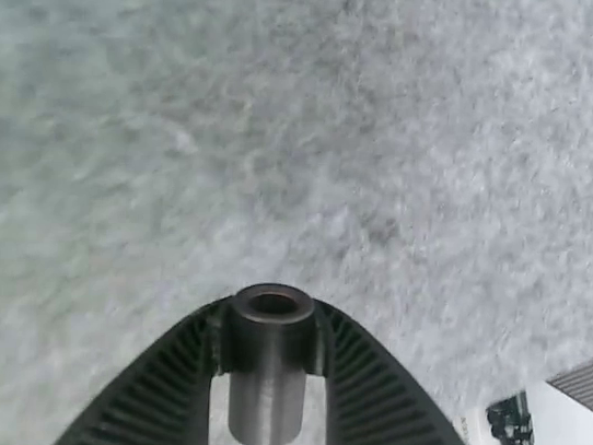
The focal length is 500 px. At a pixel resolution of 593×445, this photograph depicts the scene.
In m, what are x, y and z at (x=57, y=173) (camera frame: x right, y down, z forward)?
(-0.086, -0.018, 0.178)

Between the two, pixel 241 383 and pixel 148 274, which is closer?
pixel 241 383

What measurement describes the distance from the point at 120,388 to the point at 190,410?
0.014 meters

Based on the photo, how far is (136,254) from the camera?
0.195 metres

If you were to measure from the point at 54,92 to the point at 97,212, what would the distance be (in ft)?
0.146

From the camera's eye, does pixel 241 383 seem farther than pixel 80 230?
No

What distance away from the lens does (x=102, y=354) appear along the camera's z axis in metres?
0.200

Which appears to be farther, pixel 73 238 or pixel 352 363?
pixel 73 238

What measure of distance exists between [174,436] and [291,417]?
0.044 meters

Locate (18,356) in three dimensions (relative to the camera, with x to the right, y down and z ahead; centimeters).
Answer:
(-10.7, 5.2, 19.0)

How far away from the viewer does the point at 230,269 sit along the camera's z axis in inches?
8.23

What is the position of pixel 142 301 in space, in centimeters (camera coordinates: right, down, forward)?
(-6.3, 3.2, 20.1)

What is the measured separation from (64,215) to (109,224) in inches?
0.63

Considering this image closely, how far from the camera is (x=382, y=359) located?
0.105 m

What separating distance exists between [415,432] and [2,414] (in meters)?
0.179

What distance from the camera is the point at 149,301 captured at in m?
0.202

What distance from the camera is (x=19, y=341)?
0.189m

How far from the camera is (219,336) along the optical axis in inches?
4.54

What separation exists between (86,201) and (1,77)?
49 mm

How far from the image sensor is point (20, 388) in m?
0.193

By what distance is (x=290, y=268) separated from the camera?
217mm
